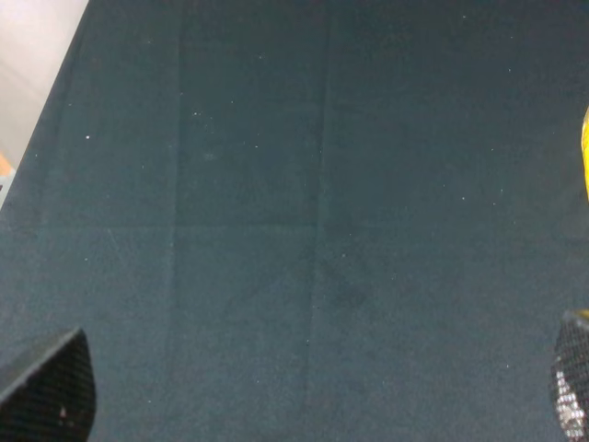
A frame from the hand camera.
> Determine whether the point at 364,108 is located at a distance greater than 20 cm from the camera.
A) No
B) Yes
B) Yes
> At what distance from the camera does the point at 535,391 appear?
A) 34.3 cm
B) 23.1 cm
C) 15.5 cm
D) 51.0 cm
A) 34.3 cm
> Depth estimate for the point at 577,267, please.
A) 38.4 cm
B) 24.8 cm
A) 38.4 cm
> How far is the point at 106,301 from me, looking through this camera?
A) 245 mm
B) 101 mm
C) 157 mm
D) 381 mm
D) 381 mm
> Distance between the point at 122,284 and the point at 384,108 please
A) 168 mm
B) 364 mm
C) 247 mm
C) 247 mm
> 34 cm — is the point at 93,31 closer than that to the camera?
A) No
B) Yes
A) No
